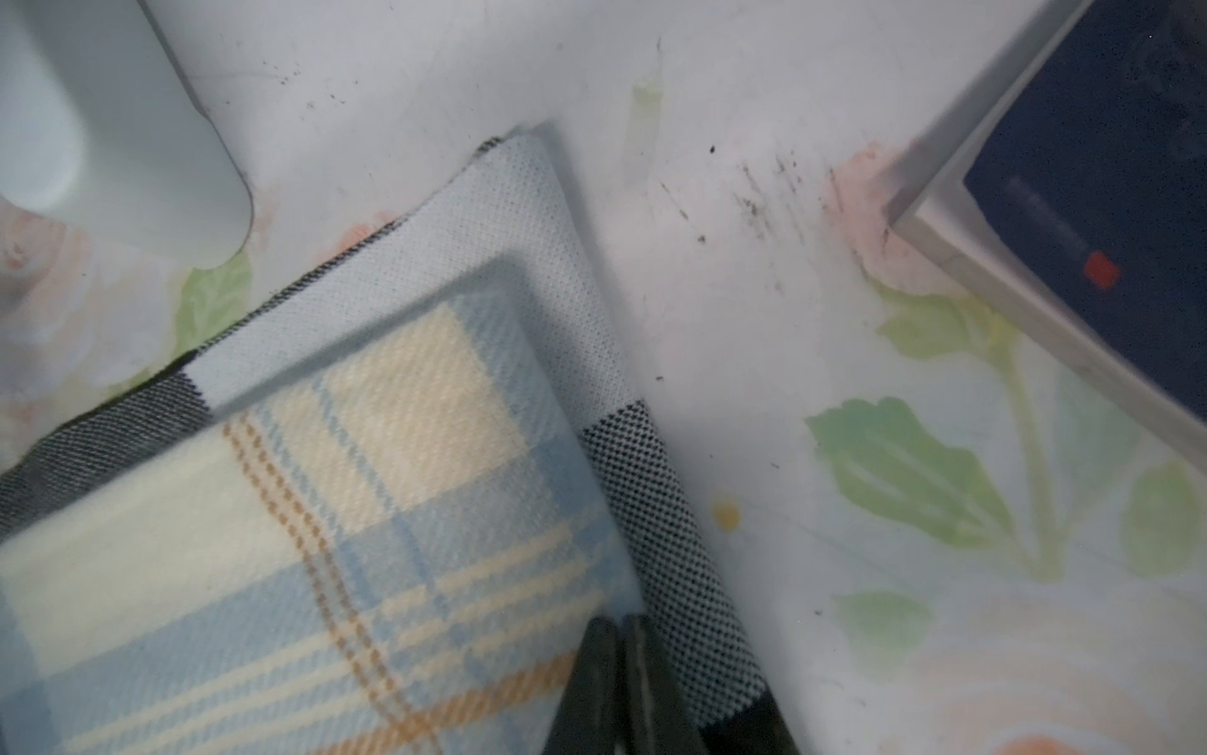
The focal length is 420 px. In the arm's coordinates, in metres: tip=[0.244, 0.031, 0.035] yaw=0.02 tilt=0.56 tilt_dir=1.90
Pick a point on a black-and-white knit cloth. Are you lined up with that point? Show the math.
Black-and-white knit cloth: pixel (666, 522)
Where the gripper would land: (630, 588)
Offset right in the picture ≈ 0.011 m
Offset up in the picture ≈ 0.021 m
Picture right, in the arm's axes = (cos(yaw), sin(yaw)) = (cos(0.02), sin(0.02)) = (1.000, 0.020)
Picture up, in the arm's axes = (-sin(yaw), cos(yaw)) = (-0.020, 1.000)
Move = offset right × picture right + offset up × picture up = 0.011 × (1.000, 0.020) + 0.021 × (-0.020, 1.000) = (0.011, 0.021) m
Target = tip + move = (0.244, 0.031) + (0.011, 0.021) = (0.255, 0.052) m
Length of the move = √(0.011² + 0.021²) = 0.024 m
Lined up (within 0.02 m)? 0.024 ≥ 0.02, so no
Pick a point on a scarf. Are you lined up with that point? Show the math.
Scarf: pixel (325, 522)
Where the gripper would land: (630, 588)
Offset right in the picture ≈ -0.067 m
Offset up in the picture ≈ 0.022 m
Picture right, in the arm's axes = (cos(yaw), sin(yaw)) = (cos(0.02), sin(0.02)) = (1.000, 0.020)
Picture up, in the arm's axes = (-sin(yaw), cos(yaw)) = (-0.020, 1.000)
Move = offset right × picture right + offset up × picture up = -0.067 × (1.000, 0.020) + 0.022 × (-0.020, 1.000) = (-0.067, 0.021) m
Target = tip + move = (0.244, 0.031) + (-0.067, 0.021) = (0.177, 0.052) m
Length of the move = √((-0.067)² + 0.021²) = 0.070 m
Lined up (within 0.02 m)? 0.070 ≥ 0.02, so no
